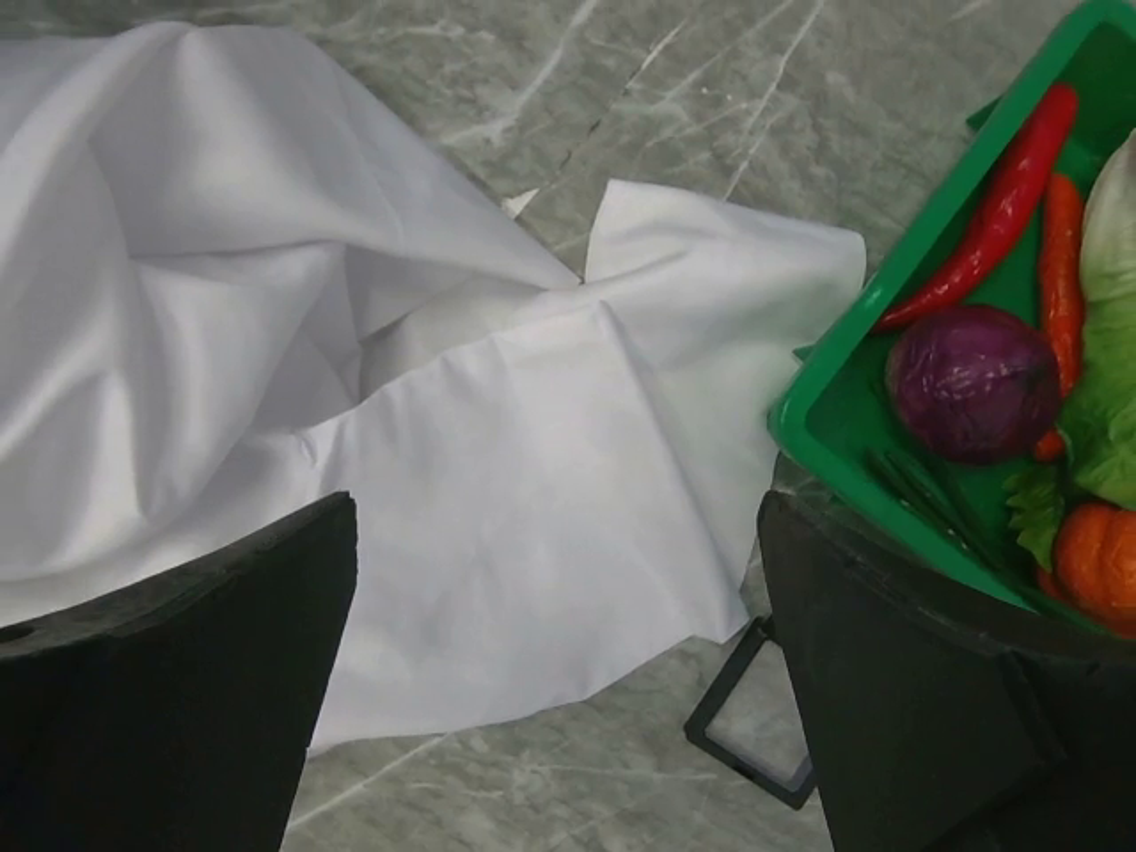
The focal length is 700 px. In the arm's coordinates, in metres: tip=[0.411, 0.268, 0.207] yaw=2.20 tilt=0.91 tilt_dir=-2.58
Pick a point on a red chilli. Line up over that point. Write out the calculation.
Red chilli: at (993, 196)
Where the gripper would land: (544, 473)
Error right in the picture ≈ 0.215 m
Error up in the picture ≈ 0.132 m
Picture right, in the arm's axes = (cos(yaw), sin(yaw)) = (cos(2.20), sin(2.20)) = (-0.589, 0.808)
Picture up, in the arm's axes = (-sin(yaw), cos(yaw)) = (-0.808, -0.589)
Move = error right * picture right + error up * picture up = 0.215 * (-0.589, 0.808) + 0.132 * (-0.808, -0.589) = (-0.233, 0.096) m
Goal = tip + move = (0.411, 0.268) + (-0.233, 0.096) = (0.178, 0.364) m
Length of the move = sqrt((-0.233)^2 + 0.096^2) = 0.252 m
Lined up before moving (within 0.02 m)? 0.252 >= 0.02, so no
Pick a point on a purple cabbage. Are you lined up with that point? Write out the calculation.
Purple cabbage: at (971, 382)
Where the gripper would land: (544, 473)
Error right in the picture ≈ 0.184 m
Error up in the picture ≈ 0.039 m
Picture right, in the arm's axes = (cos(yaw), sin(yaw)) = (cos(2.20), sin(2.20)) = (-0.589, 0.808)
Picture up, in the arm's axes = (-sin(yaw), cos(yaw)) = (-0.808, -0.589)
Move = error right * picture right + error up * picture up = 0.184 * (-0.589, 0.808) + 0.039 * (-0.808, -0.589) = (-0.140, 0.126) m
Goal = tip + move = (0.411, 0.268) + (-0.140, 0.126) = (0.271, 0.394) m
Length of the move = sqrt((-0.140)^2 + 0.126^2) = 0.188 m
Lined up (within 0.02 m)? 0.188 >= 0.02, so no
